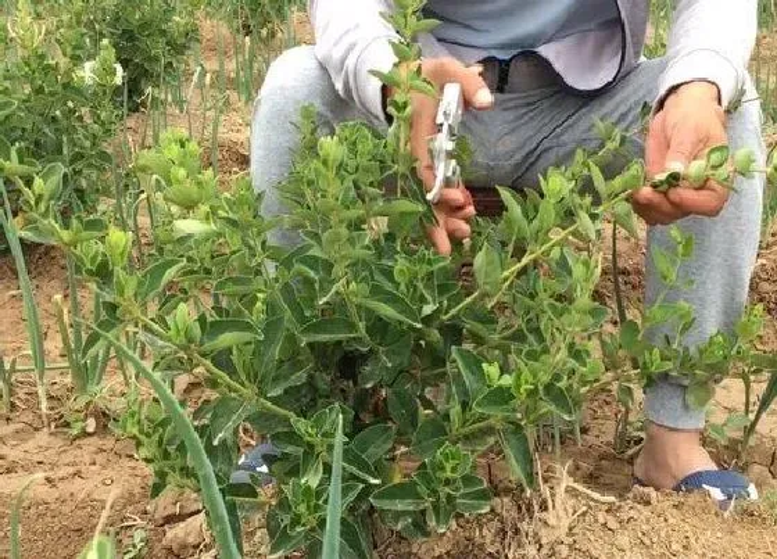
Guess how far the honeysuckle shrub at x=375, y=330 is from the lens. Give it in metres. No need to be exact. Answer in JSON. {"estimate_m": 1.9}
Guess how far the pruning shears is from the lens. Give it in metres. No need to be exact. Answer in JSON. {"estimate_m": 2.0}
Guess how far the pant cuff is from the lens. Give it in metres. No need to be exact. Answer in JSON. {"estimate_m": 2.3}
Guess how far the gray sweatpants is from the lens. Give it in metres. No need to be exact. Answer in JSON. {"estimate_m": 2.5}
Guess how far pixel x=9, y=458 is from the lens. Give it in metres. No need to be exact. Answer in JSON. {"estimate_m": 2.5}
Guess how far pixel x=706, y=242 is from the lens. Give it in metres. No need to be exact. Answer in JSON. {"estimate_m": 2.3}
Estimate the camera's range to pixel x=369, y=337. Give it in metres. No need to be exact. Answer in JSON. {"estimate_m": 1.9}
